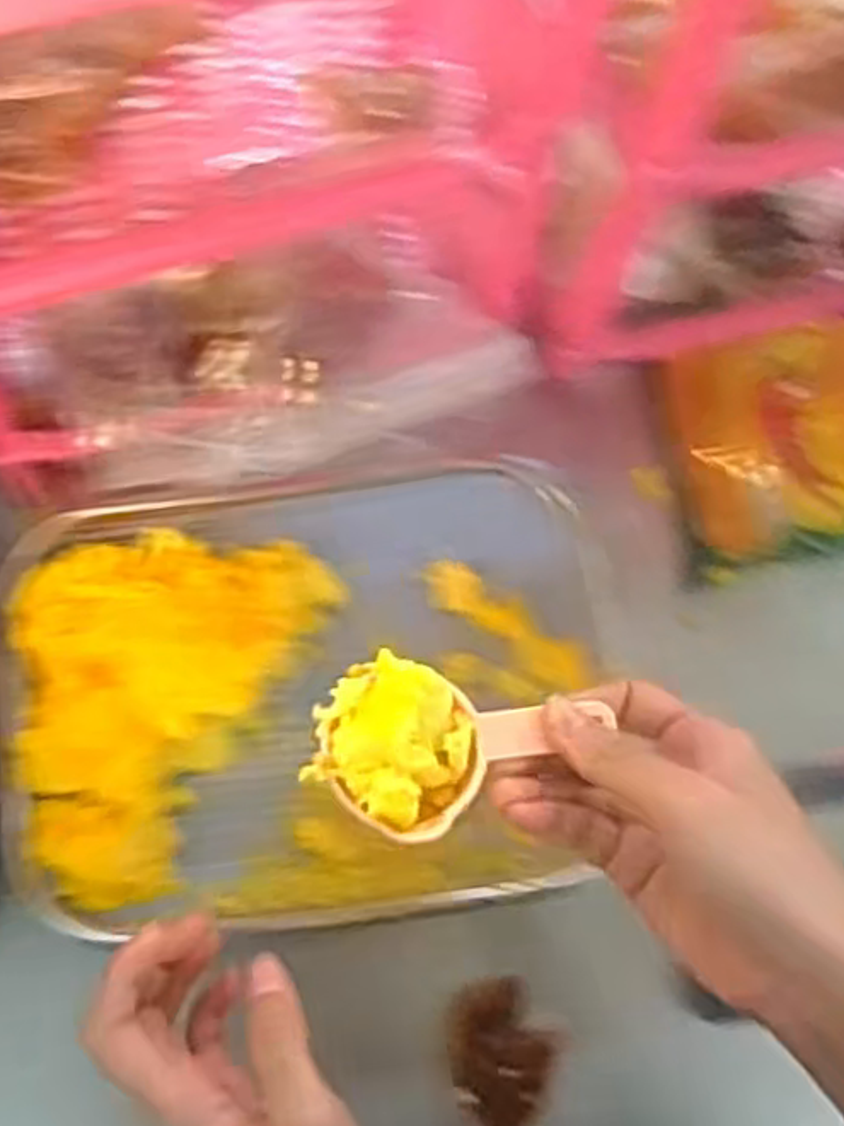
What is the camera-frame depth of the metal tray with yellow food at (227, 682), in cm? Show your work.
Edge pixels: (0, 678), (599, 678)
Physical size across the line of sight ≈ 30.3 cm
Size in pixels = 599 - 0 = 599 px
Focal length ≈ 1100 px
Distance = focal length * physical size / size in pixels = 1100 * 30.3 / 599 = 55.6 cm
